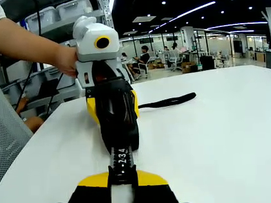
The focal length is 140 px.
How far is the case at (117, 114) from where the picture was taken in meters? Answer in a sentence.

The distance between the camera and the case at (117, 114) comes out to 0.147m.

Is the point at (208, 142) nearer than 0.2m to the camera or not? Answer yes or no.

Yes

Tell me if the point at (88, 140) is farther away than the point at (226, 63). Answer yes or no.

No

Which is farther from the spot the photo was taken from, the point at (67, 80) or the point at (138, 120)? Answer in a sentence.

Ranking the point at (67, 80) and the point at (138, 120) by depth, the farther comes out as the point at (67, 80).

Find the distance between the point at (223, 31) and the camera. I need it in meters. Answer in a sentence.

In this image, the depth of the point at (223, 31) is roughly 4.769m.

